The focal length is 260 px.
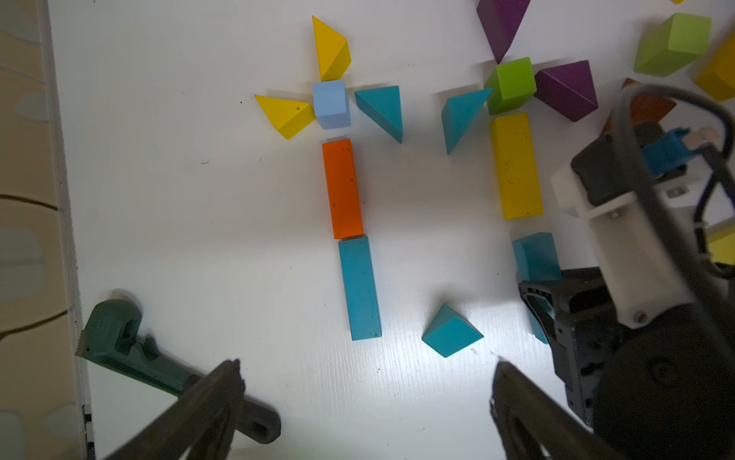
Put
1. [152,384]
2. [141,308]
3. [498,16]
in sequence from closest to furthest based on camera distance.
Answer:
[498,16] → [152,384] → [141,308]

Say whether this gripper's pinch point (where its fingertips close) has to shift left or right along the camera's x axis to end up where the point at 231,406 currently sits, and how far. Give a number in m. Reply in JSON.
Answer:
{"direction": "left", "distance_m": 0.047}

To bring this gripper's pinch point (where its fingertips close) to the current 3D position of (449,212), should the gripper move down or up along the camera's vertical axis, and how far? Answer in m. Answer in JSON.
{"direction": "up", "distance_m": 0.065}

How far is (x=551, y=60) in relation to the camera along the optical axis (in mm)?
249

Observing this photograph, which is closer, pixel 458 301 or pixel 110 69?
pixel 458 301

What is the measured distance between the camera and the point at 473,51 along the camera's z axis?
0.837ft

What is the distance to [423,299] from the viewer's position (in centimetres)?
25.4

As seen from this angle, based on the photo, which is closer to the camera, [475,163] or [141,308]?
[475,163]

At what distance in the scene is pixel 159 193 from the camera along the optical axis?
280mm

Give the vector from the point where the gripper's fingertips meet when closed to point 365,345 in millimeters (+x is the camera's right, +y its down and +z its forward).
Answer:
(-2, 59, 162)

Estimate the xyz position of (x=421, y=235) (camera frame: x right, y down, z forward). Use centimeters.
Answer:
(5.4, 0.6, 25.5)

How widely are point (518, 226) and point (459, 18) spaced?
0.20 meters

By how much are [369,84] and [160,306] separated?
0.31 meters

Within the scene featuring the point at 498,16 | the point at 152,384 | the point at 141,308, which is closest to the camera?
the point at 498,16

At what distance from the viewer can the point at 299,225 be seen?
26.6cm

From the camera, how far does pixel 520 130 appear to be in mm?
238

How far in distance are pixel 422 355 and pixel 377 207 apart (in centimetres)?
14.4

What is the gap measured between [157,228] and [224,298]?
0.342 ft

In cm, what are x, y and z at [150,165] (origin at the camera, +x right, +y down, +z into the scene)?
(-23.7, -6.6, 28.2)

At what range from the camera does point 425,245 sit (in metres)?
0.26

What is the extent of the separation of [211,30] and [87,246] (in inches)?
10.32

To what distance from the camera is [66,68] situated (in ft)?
0.96

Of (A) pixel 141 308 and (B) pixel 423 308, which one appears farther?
(A) pixel 141 308

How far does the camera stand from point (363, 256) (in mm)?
245

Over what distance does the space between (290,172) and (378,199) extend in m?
0.10

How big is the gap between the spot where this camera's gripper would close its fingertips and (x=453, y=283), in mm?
178

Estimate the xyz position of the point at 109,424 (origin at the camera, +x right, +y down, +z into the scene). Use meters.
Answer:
(-0.282, 0.200, 0.280)
